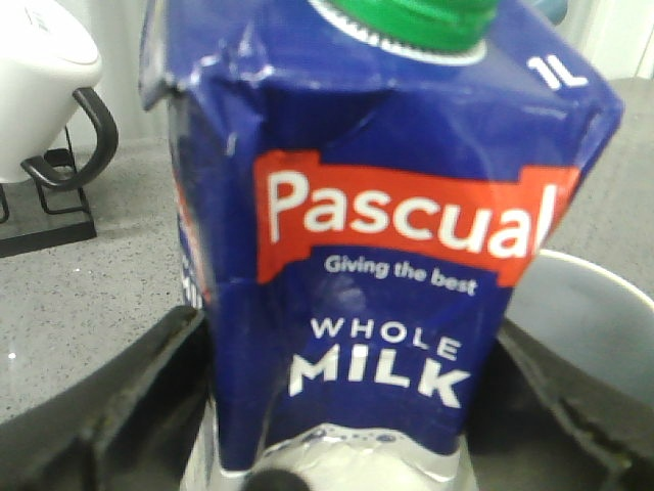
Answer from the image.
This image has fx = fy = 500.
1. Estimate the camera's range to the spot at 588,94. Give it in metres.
That's 0.064 m.
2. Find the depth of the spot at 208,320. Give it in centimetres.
It's roughly 8.7 cm from the lens.
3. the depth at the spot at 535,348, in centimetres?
Roughly 8.7 cm.
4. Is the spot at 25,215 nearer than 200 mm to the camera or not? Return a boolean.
False
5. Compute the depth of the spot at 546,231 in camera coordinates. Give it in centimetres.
I'd say 7.2 cm.
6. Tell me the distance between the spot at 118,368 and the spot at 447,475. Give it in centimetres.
Approximately 6.8 cm.
